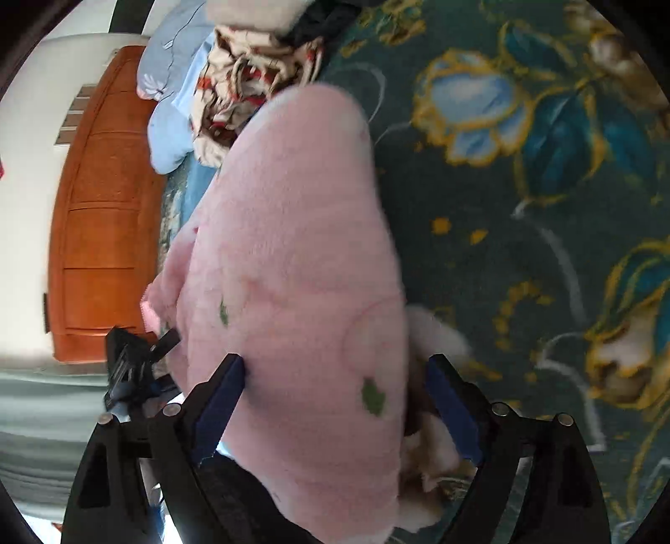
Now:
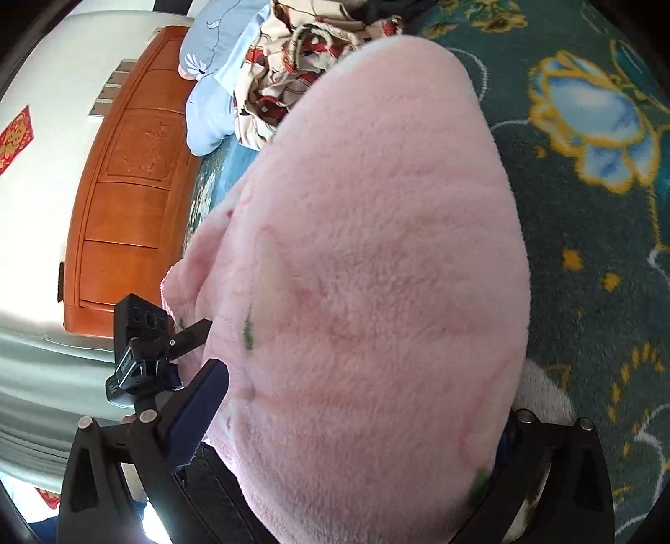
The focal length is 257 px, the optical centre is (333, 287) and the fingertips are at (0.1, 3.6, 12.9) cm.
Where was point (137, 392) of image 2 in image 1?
[127, 400]
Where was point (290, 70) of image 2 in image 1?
[234, 97]
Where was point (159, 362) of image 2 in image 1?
[143, 366]
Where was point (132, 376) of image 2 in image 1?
[123, 382]
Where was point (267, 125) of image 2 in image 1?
[221, 146]
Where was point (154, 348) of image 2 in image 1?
[139, 355]
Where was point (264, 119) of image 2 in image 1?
[218, 141]
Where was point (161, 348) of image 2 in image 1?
[144, 354]
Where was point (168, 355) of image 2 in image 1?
[151, 358]
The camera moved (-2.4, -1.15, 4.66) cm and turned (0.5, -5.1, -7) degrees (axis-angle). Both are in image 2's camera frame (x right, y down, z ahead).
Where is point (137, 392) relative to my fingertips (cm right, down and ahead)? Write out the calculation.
Same point in image 1: (127, 400)
Lens distortion: too large to triangulate
Depth by eye: about 18.6 cm
Right of the camera: about -19.8 cm
Down from the camera: about 10.5 cm
From the fingertips = (right, down, depth) - fingertips = (-19.8, 10.5, 18.6) - (0.1, 3.6, 12.9) = (-19.9, 6.9, 5.7) cm
Is that point where the fingertips would close? no
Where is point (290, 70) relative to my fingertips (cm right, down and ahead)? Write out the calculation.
Same point in image 1: (234, 97)
Lens distortion: too large to triangulate
Depth by eye: about 18.8 cm
Right of the camera: about -4.4 cm
Down from the camera: about -22.0 cm
From the fingertips = (right, down, depth) - fingertips = (-4.4, -22.0, 18.8) - (0.1, 3.6, 12.9) = (-4.5, -25.6, 5.9) cm
Is that point where the fingertips would close? no
